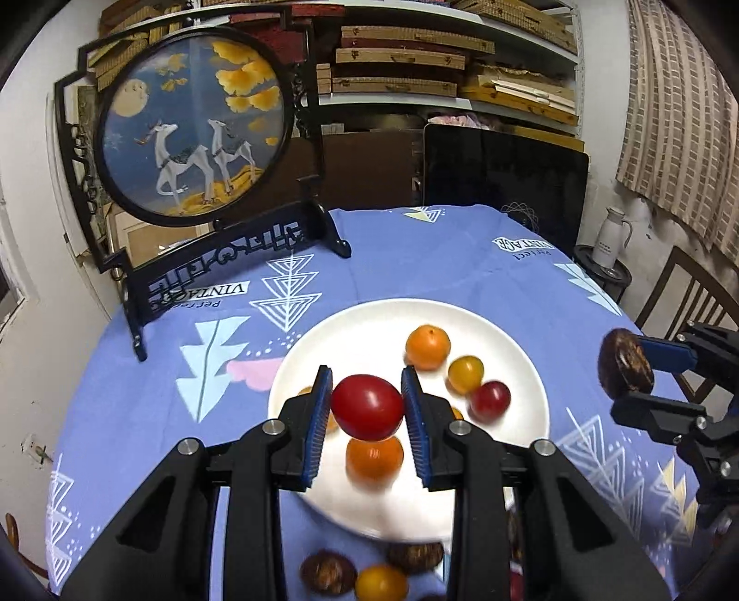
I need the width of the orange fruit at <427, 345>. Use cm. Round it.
About 5 centimeters.
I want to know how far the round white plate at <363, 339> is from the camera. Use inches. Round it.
About 13 inches.
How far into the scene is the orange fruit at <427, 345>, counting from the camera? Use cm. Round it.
About 27 centimeters.
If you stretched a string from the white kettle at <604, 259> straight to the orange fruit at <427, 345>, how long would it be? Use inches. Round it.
About 53 inches.
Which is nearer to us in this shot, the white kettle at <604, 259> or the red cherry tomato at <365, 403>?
The red cherry tomato.
